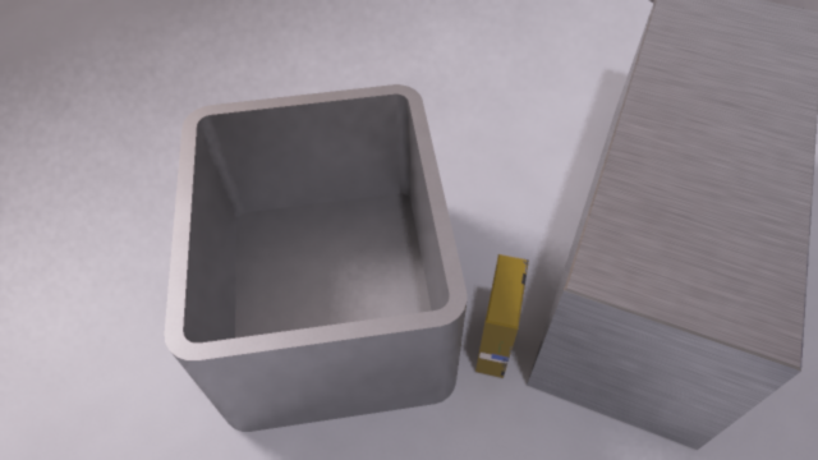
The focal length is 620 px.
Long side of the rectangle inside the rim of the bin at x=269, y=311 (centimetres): 10.8 centimeters
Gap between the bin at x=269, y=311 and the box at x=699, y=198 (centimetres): 3.1 centimeters
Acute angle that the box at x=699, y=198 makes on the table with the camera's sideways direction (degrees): 67°
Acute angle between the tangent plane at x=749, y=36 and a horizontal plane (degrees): 0°
